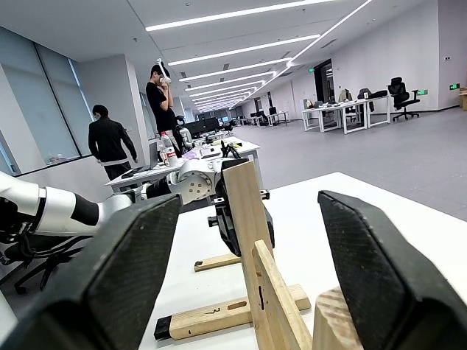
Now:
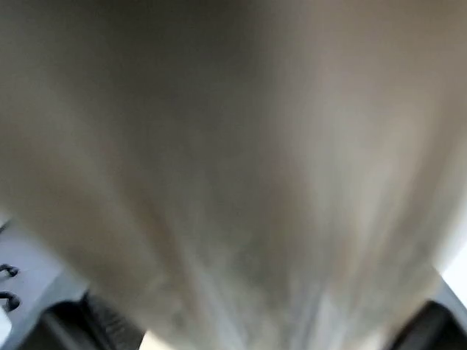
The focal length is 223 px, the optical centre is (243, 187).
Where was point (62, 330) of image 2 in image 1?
on the gripper
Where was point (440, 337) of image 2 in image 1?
on the gripper
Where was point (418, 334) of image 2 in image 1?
on the gripper
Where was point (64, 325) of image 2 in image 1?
on the gripper
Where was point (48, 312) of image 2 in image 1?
on the gripper
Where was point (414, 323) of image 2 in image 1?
on the gripper
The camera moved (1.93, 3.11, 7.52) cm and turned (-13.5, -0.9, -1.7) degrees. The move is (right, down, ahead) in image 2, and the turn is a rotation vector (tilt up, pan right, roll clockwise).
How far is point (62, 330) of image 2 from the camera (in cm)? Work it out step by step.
Match in image 1: it moves with the camera, so can't triangulate
Depth by eye ~ 5.0 cm
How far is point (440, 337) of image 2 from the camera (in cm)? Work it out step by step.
Match in image 1: it moves with the camera, so can't triangulate
Depth by eye ~ 4.8 cm
